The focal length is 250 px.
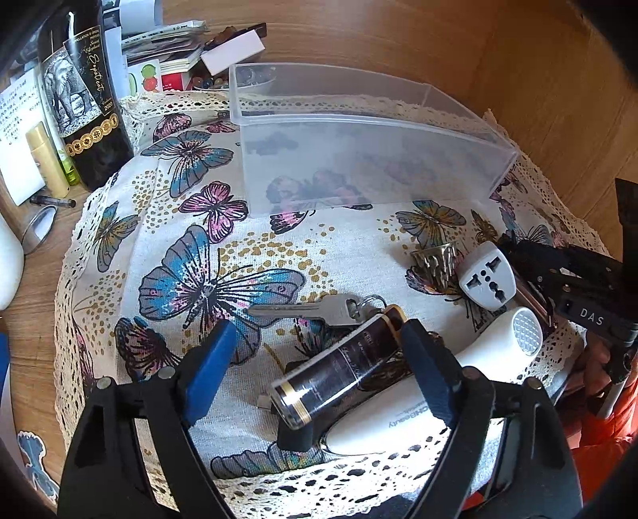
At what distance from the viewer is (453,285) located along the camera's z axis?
154mm

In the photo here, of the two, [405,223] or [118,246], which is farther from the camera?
[405,223]

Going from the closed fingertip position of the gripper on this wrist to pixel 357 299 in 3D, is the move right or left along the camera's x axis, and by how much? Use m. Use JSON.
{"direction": "right", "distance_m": 0.022}

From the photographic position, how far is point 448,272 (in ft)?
0.458

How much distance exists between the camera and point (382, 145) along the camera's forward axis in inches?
5.28

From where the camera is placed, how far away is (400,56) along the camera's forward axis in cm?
30.2

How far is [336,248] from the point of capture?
6.10 inches

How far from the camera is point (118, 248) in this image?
5.01 inches

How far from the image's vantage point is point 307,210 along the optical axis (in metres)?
0.171

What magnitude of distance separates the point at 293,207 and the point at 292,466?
15.3cm

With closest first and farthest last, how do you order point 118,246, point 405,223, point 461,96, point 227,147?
point 118,246, point 405,223, point 227,147, point 461,96

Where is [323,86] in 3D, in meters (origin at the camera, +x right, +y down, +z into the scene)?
(0.005, -0.207, 0.245)

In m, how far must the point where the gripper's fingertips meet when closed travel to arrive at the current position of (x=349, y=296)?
0.023

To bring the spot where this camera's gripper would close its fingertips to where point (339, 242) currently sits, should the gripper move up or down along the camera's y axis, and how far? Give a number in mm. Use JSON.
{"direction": "up", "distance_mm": 44}

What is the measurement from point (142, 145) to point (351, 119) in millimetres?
236

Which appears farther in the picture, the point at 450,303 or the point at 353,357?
the point at 450,303

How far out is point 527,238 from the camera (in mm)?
207

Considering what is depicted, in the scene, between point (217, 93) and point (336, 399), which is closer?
point (336, 399)

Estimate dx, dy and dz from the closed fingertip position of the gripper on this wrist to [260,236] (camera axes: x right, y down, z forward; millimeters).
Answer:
(-37, -48, 22)

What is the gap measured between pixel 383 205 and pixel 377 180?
2.8cm

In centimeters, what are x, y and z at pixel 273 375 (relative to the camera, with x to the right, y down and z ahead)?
(-2.2, 5.6, 10.7)

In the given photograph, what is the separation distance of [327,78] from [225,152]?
0.149 m

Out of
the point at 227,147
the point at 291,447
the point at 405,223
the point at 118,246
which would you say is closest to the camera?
the point at 291,447

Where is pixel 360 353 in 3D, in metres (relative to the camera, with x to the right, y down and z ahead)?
(0.018, 0.043, 0.103)

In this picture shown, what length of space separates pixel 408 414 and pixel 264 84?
1.010ft

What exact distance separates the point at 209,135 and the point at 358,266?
0.641 feet

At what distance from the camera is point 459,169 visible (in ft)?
0.569
